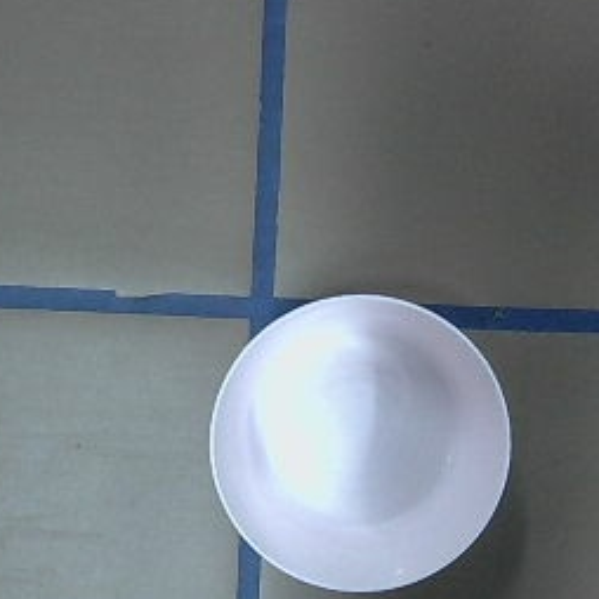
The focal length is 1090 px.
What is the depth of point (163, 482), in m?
0.480
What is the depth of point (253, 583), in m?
0.483
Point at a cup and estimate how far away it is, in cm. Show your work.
Location: (357, 432)
Edges: (255, 338), (465, 548)
Apparent size = √((465 - 255)² + (548 - 338)²) = 297 px
Physical size ≈ 12.0 cm
Depth = focal length · physical size / apparent size = 1090 · 12.0 / 297 = 44.0 cm
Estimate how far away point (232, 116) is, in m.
0.460
